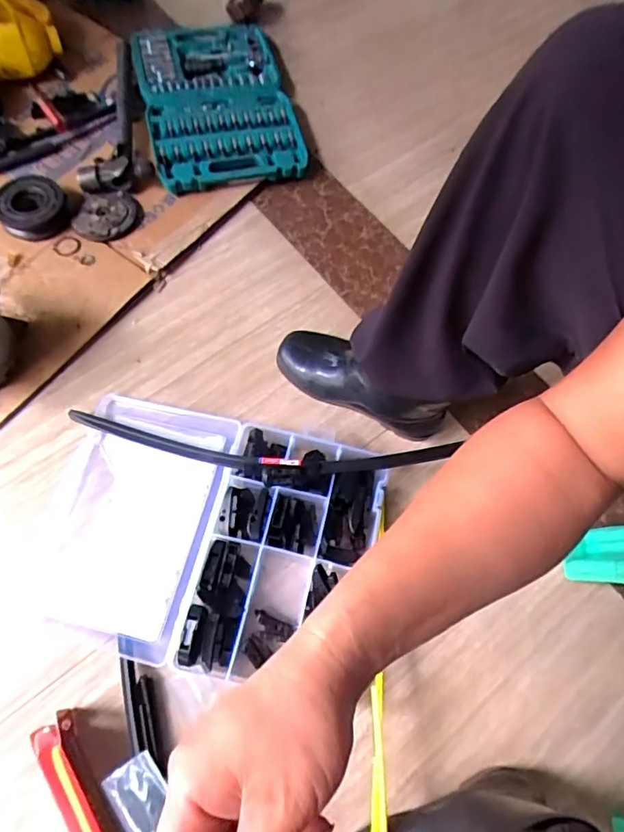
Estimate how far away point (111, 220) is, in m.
0.806
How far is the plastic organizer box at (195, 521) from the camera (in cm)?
64.8
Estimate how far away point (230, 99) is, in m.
0.867
